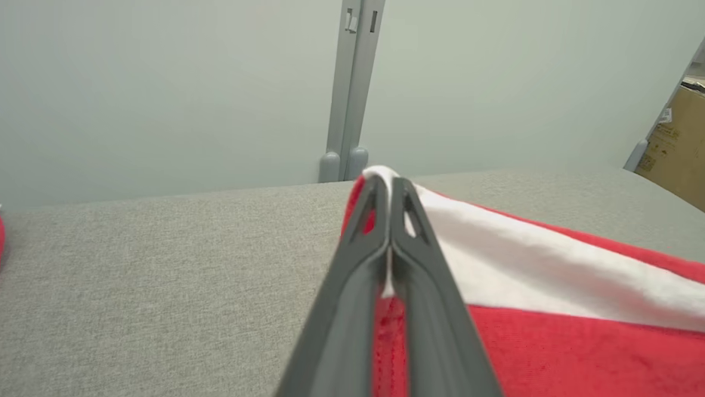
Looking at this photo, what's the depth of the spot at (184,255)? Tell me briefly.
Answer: In this image, the depth of the spot at (184,255) is roughly 283 mm.
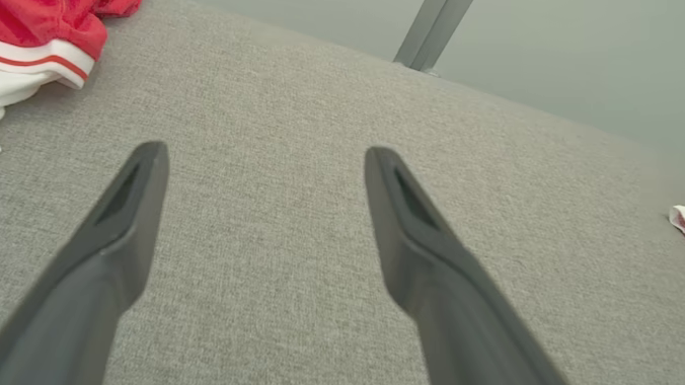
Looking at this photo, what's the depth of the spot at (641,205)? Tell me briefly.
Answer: In this image, the depth of the spot at (641,205) is roughly 409 mm.
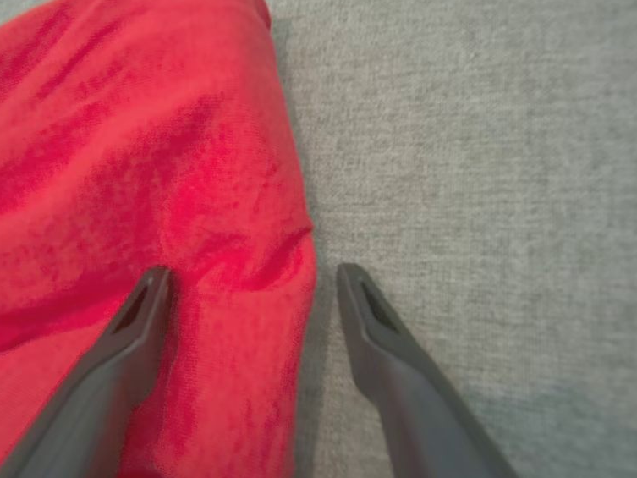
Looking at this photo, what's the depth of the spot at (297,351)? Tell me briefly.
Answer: In this image, the depth of the spot at (297,351) is roughly 88 mm.
